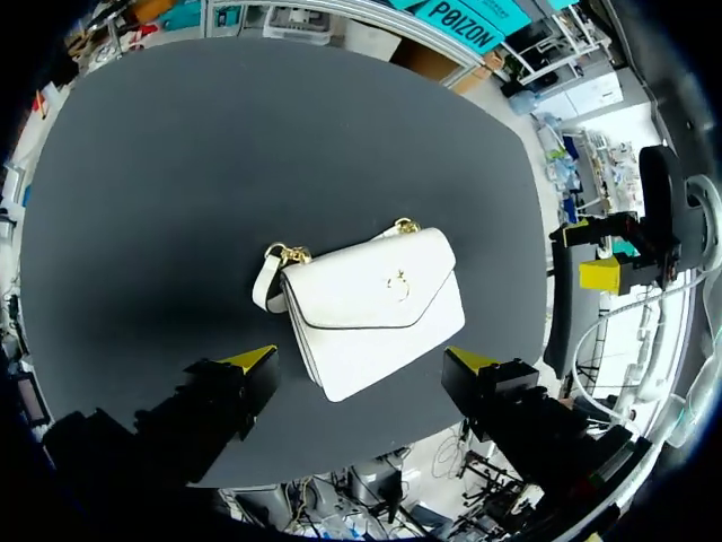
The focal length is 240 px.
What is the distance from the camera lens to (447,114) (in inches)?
15.13

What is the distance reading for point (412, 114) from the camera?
1.124 feet

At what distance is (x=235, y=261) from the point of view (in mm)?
226

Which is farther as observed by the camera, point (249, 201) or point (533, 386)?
point (249, 201)

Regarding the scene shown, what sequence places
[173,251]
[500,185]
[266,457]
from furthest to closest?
[500,185] → [266,457] → [173,251]

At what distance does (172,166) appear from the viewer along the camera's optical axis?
192mm

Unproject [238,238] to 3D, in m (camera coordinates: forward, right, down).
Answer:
(0.228, -0.129, -0.032)

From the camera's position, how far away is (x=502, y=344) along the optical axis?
1.386 ft

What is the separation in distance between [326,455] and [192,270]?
11.46 inches

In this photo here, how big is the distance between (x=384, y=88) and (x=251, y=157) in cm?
26.0

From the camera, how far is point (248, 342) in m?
0.227

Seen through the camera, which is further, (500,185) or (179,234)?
(500,185)

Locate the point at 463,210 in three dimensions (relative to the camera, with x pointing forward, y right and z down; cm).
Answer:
(37.6, 17.6, -10.0)

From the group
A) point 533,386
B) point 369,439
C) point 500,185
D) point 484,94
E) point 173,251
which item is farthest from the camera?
point 484,94

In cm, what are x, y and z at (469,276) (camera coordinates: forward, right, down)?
(37.4, 18.4, 1.2)

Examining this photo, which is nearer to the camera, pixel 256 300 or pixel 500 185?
pixel 256 300

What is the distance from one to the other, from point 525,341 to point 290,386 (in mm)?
545

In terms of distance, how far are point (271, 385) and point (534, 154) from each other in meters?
3.772

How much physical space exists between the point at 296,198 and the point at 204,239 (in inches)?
4.45

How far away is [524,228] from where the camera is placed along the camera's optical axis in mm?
481

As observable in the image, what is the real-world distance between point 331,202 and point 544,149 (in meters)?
4.180

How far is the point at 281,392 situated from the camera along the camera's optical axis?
23.8cm

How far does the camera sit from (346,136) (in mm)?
288
